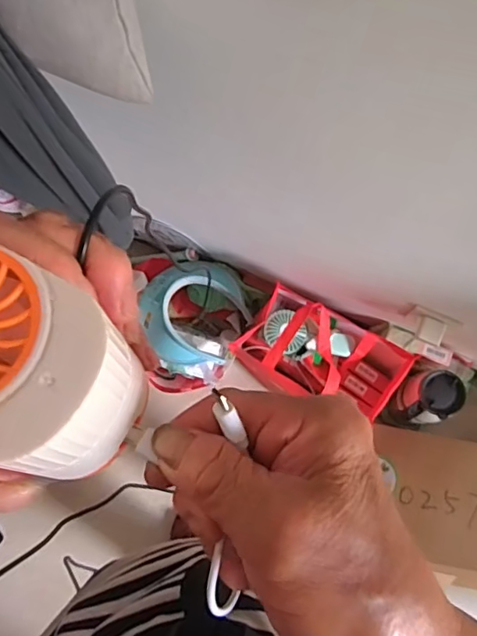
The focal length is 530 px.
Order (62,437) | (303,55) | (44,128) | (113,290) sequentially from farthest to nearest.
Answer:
(303,55), (44,128), (113,290), (62,437)

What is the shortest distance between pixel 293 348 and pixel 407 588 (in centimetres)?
87.9

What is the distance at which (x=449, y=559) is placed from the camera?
3.598 feet

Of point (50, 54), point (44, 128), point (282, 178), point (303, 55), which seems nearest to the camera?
point (50, 54)

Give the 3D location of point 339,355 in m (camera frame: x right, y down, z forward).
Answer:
(0.196, 0.071, 1.030)

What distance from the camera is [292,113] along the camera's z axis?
0.855 m

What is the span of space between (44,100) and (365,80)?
0.536m

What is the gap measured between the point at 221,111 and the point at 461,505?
0.920m

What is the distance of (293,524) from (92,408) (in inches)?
2.48

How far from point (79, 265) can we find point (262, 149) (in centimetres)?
76.9

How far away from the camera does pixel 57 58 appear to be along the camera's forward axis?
1.381 feet

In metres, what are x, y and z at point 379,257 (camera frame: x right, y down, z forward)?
(0.264, -0.114, 0.989)

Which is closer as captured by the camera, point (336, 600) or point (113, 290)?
point (336, 600)

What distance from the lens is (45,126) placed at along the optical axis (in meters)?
0.487

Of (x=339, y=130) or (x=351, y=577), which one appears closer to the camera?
(x=351, y=577)

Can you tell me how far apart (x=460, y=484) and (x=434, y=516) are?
0.089 metres

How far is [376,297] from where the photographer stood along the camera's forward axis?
102.5cm

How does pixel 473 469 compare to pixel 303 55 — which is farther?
pixel 473 469

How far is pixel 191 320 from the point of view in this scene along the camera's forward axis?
123.9cm

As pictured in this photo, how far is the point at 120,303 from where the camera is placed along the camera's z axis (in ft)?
0.596

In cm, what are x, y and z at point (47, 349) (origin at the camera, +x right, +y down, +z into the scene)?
(-5.0, 0.8, 14.0)

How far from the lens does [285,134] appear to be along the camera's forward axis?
2.875 ft

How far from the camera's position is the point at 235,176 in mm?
920
